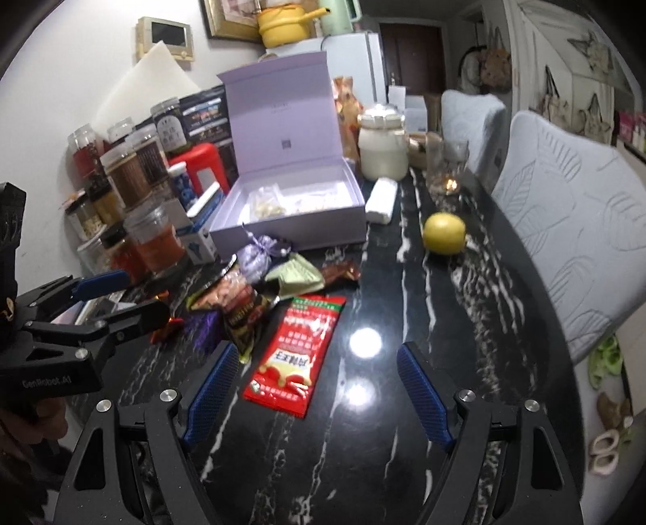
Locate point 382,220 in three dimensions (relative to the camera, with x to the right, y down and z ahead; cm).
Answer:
(9.9, -8.5, 36.8)

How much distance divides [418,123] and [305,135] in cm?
54.6

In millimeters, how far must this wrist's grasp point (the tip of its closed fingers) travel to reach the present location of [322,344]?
105

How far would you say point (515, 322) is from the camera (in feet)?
0.687

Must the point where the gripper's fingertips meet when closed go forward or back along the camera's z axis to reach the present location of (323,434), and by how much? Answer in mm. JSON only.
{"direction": "forward", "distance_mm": 45}

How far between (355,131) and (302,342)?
423mm

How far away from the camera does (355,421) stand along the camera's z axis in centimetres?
17.9

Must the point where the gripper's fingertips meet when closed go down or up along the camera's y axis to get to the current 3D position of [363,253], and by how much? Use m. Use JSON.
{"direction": "up", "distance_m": 0.067}

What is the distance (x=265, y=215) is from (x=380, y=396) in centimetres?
34.1

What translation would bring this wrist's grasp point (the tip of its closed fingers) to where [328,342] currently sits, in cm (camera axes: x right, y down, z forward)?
(0.9, 2.8, 10.5)

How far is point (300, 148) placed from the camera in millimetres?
459

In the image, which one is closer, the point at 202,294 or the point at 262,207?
the point at 202,294

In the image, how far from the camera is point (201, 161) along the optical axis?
14.69 inches

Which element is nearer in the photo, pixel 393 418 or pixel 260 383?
pixel 393 418

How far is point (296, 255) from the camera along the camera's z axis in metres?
0.318

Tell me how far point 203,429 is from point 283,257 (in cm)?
26.9

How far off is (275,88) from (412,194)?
356 mm

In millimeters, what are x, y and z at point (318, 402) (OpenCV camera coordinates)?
(0, 110, 197)

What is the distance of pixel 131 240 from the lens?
0.316 m

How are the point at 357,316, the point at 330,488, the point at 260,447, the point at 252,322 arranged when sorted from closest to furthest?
the point at 330,488 → the point at 260,447 → the point at 252,322 → the point at 357,316

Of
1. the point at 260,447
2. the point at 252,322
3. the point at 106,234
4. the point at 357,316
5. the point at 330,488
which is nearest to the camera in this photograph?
the point at 330,488

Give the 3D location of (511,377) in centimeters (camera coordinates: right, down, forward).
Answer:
(18.6, 9.8, 17.0)

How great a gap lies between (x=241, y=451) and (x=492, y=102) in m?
0.913

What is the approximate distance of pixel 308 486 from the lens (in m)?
0.142

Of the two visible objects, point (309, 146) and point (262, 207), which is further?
point (309, 146)

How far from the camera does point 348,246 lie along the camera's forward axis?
0.343 m

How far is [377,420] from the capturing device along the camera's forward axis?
0.580 feet
